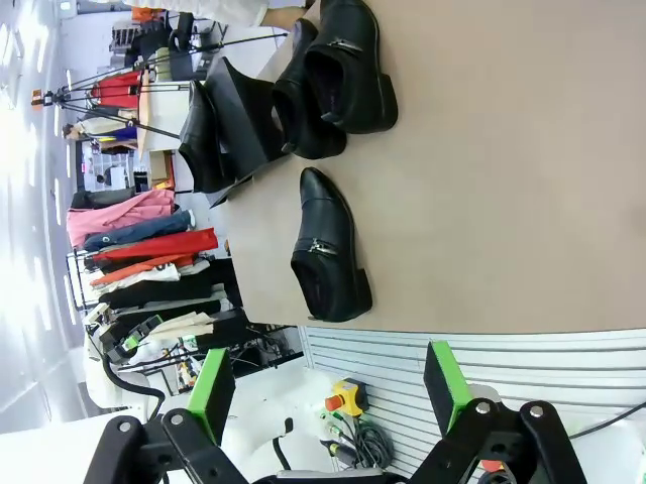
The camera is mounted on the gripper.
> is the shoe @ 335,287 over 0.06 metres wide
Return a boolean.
True
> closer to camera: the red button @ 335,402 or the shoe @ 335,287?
The shoe.
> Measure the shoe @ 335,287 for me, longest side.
I'd guess 0.267 metres.
